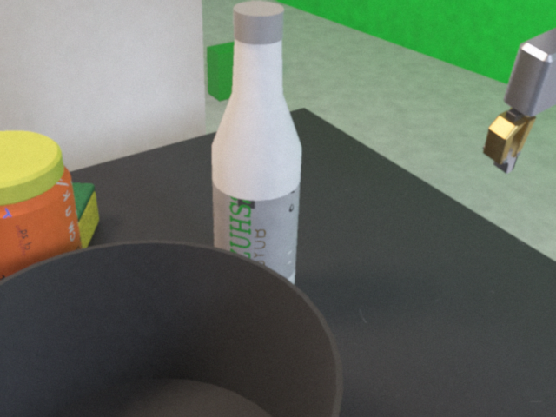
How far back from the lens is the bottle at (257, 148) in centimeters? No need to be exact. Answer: 42 cm
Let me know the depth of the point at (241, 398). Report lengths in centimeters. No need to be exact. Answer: 44 cm
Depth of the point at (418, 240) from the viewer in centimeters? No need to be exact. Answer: 61 cm
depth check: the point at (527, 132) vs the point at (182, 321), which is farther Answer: The point at (527, 132)
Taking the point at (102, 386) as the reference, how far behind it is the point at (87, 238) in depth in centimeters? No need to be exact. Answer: 13 cm
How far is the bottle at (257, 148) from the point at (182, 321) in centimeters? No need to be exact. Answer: 12 cm
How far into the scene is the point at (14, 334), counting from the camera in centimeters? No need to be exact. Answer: 38 cm
